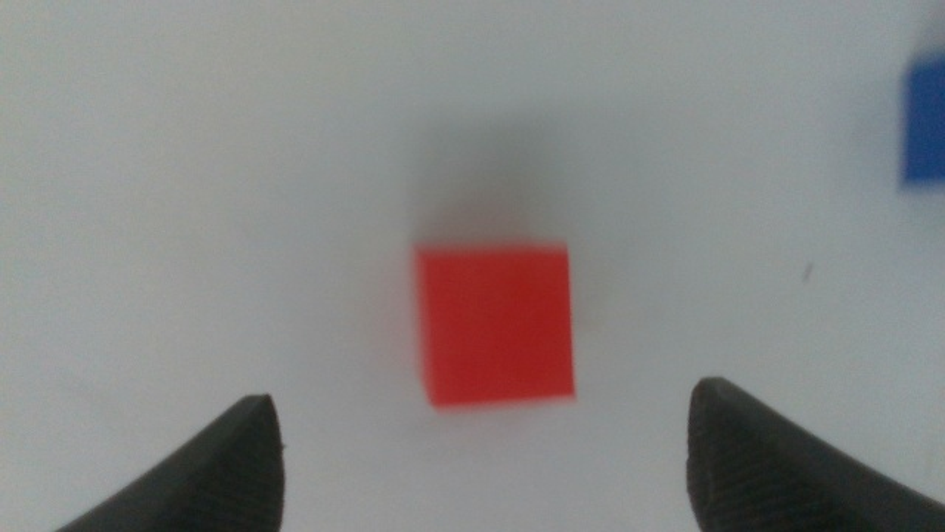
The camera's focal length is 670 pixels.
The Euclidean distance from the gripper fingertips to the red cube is 0.096 m.
